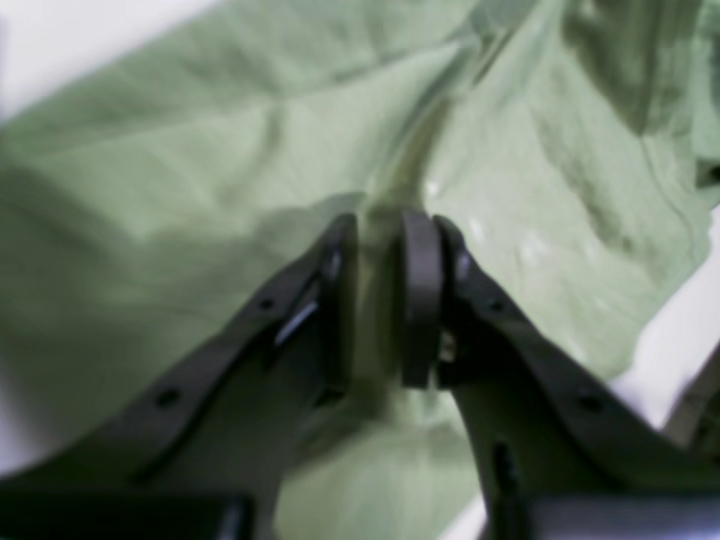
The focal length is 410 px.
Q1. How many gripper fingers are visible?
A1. Two

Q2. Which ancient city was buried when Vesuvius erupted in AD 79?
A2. The Roman city of Pompeii was buried by the eruption, along with nearby towns such as Herculaneum.

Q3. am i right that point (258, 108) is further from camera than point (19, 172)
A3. yes

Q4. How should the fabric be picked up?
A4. Pinch a raised fold firmly and lift it slowly so it doesn't slip or snag.

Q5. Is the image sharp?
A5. No, it's rather blurry.

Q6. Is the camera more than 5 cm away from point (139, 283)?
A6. yes

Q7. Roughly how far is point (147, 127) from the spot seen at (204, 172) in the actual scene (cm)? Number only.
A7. 1.8

